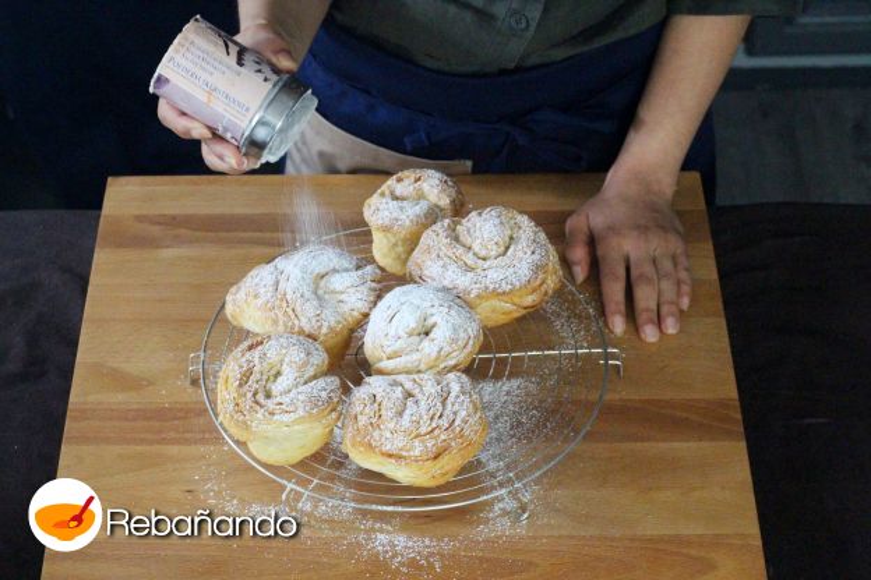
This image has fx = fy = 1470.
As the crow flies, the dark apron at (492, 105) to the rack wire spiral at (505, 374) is 27.7 centimeters.
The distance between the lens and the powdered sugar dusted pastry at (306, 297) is 107.7 centimeters.
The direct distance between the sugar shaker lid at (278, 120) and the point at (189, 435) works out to 25.3 centimeters.
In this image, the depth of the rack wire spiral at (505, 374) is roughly 113.8 centimeters.
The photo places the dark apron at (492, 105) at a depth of 129.6 centimeters.
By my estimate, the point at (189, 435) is 111.6 centimeters from the camera.
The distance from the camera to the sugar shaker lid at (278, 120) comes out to 104.4 centimeters.
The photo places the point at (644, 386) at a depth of 114.1 centimeters.
